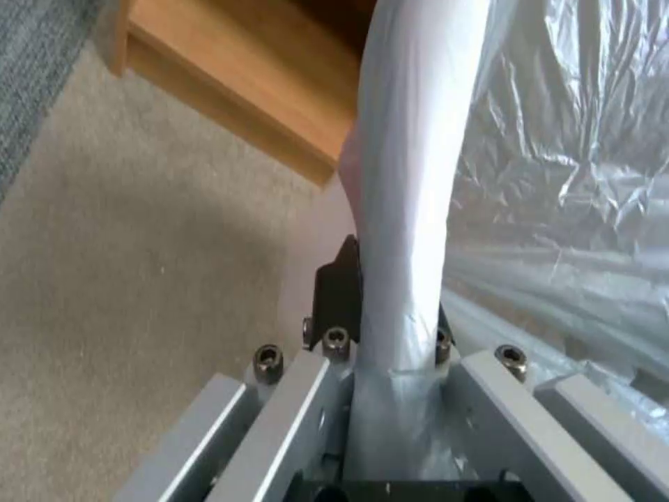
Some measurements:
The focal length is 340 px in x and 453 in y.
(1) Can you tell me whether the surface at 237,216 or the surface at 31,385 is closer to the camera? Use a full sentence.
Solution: For the surface at 237,216 versus the surface at 31,385, closer to the camera is the surface at 31,385.
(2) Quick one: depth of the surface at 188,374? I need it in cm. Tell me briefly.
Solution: The depth of the surface at 188,374 is 36 cm.
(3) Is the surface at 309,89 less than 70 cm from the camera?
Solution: Yes
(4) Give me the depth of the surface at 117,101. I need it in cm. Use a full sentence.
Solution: Along the camera's viewing axis, the surface at 117,101 is 40 cm out.
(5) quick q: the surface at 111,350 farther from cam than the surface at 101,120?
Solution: No
